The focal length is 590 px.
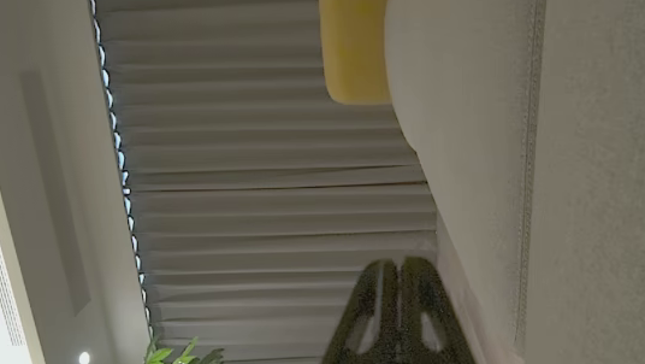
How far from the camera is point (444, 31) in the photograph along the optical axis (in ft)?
2.830

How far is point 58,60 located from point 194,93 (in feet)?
2.632

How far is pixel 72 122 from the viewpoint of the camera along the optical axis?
3.892 metres

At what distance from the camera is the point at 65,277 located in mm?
3799

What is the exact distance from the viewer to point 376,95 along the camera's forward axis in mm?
2948

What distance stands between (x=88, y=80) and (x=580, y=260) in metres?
3.910

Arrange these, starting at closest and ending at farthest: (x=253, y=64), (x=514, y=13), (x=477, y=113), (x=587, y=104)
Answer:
(x=587, y=104) → (x=514, y=13) → (x=477, y=113) → (x=253, y=64)

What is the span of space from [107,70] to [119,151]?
0.498 m

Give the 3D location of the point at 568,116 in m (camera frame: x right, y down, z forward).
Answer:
(0.131, -0.035, 0.307)

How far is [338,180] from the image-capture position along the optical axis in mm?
3900

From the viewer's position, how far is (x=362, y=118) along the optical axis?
3.780 m

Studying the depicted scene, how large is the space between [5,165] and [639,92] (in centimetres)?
356.4

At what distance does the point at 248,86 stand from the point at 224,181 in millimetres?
637

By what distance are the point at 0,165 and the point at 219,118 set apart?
1219mm

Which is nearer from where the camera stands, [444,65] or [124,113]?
[444,65]

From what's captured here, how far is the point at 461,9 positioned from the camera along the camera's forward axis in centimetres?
73.6

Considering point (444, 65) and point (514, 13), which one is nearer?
point (514, 13)

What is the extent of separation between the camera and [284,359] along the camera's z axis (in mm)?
4283

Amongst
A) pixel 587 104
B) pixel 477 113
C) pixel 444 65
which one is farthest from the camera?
pixel 444 65

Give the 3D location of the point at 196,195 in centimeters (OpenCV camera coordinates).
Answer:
(-81.4, 9.8, 401.6)

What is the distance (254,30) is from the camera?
12.178 feet

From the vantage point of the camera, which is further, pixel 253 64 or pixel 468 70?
pixel 253 64

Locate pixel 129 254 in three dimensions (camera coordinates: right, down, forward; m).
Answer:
(-1.278, 0.494, 4.104)
